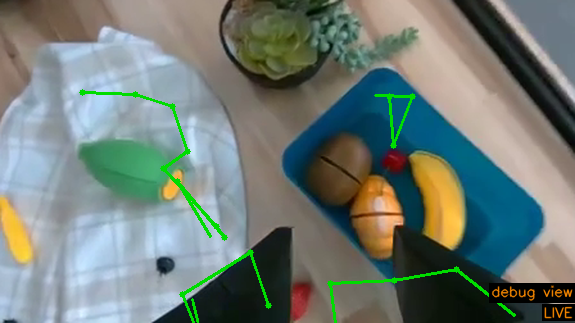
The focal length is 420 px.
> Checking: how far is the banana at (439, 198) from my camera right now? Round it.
35 centimetres
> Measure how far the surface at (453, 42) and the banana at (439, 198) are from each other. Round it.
17 centimetres
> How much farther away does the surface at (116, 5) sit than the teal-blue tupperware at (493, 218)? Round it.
8 centimetres
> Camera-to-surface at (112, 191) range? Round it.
37 centimetres
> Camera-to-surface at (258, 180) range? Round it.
40 centimetres
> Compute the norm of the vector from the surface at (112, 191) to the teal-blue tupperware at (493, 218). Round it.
34 centimetres
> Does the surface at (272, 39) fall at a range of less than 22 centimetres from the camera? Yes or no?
no
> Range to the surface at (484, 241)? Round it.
37 centimetres
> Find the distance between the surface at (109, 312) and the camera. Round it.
36 centimetres
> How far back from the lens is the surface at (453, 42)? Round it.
42 centimetres
